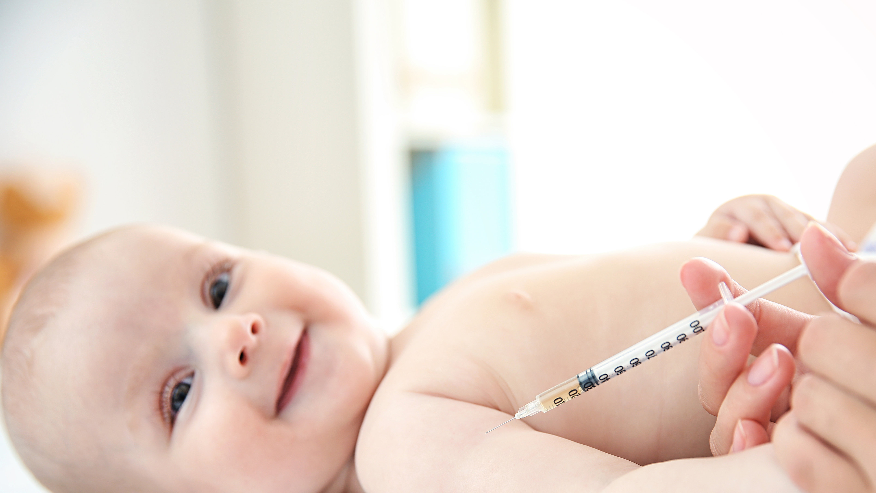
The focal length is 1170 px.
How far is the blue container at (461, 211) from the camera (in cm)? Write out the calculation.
Endpoints: (414, 150), (420, 303)
True span ≈ 23.9 cm
Span in pixels = √((420 − 414)² + (303 − 150)²) = 153 px
Depth = focal length × true span ÷ span in pixels = 1170 × 23.9 ÷ 153 = 182.8 cm
